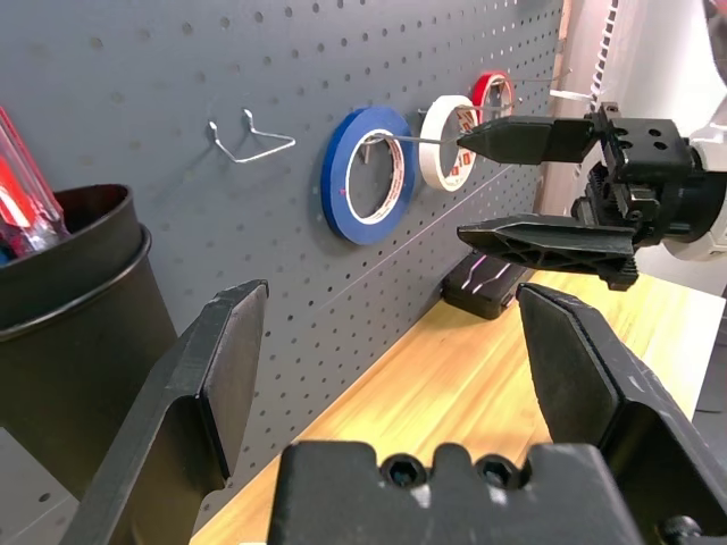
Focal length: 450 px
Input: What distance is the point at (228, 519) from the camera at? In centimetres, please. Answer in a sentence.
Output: The distance between the lens and the point at (228, 519) is 37.1 centimetres.
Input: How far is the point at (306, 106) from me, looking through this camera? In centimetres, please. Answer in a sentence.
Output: From the lens, the point at (306, 106) is about 31.4 centimetres away.
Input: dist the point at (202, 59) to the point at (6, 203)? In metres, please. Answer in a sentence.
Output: The point at (202, 59) and the point at (6, 203) sit about 0.132 metres from each other.
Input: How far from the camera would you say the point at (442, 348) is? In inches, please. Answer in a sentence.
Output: The camera is separated from the point at (442, 348) by 20.1 inches.
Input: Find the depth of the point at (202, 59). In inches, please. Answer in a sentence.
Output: From the lens, the point at (202, 59) is about 9.7 inches away.
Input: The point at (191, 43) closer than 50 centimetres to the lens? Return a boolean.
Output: True
